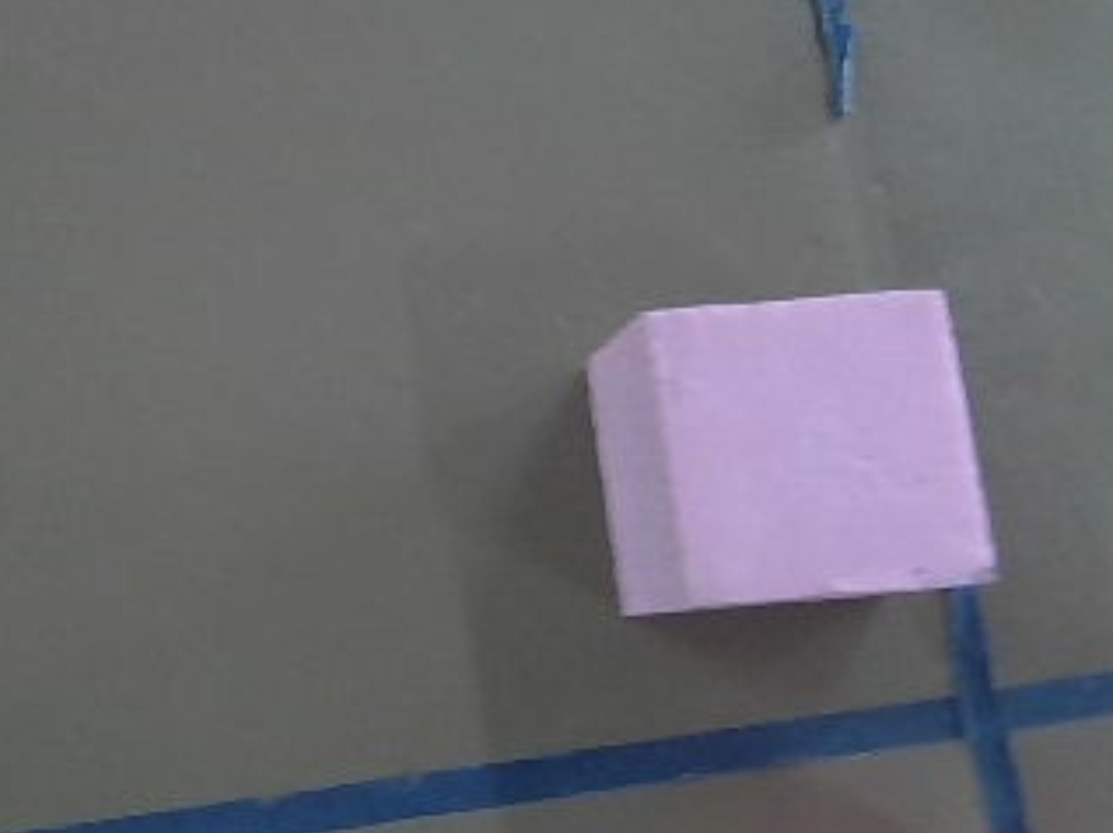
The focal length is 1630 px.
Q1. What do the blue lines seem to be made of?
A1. They seem to be strips of adhesive tape.

Q2. How wide must the gripper open to fit around the pink block at (796, 446) in millimetres?
A2. ~80mm.

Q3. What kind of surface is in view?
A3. A flat, plain grey-brown surface

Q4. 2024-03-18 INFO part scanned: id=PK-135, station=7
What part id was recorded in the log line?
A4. PK-135

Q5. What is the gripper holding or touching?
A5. No gripper is visible in the photo, and nothing is seen being held.

